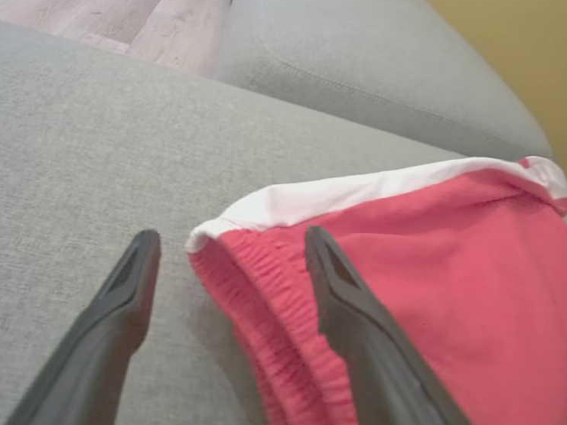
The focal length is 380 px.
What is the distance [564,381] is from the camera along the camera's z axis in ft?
0.589

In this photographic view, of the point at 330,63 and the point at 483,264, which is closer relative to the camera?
the point at 483,264

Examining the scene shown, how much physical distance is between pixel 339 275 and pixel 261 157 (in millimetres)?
182

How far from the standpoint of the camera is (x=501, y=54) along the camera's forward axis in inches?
36.04

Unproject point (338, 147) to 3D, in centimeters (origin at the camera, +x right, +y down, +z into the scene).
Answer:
(4.4, -5.4, 31.6)

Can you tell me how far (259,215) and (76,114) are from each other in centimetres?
14.9

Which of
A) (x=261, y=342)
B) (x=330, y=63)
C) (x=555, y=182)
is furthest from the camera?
(x=330, y=63)

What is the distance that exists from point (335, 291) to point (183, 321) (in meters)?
0.099

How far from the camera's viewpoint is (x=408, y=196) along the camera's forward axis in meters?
0.236

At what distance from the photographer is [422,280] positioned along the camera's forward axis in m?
0.207

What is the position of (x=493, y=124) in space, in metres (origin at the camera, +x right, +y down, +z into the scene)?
(0.328, -0.139, 0.629)

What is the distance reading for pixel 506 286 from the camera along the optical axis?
0.222 meters

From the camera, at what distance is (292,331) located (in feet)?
0.423

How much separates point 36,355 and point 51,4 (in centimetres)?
132.1

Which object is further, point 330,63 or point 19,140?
point 330,63

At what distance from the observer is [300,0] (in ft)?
2.201

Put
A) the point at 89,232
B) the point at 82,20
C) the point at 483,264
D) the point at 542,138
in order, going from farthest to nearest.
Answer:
1. the point at 82,20
2. the point at 542,138
3. the point at 483,264
4. the point at 89,232

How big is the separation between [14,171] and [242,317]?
0.472 feet

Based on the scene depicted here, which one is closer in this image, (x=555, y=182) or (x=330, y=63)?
(x=555, y=182)

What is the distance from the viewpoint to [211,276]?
0.151 m

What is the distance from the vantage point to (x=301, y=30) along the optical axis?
0.581 metres

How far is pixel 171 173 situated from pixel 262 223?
0.079 m

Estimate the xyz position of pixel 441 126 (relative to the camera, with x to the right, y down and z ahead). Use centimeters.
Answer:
(23.7, -13.0, 59.7)
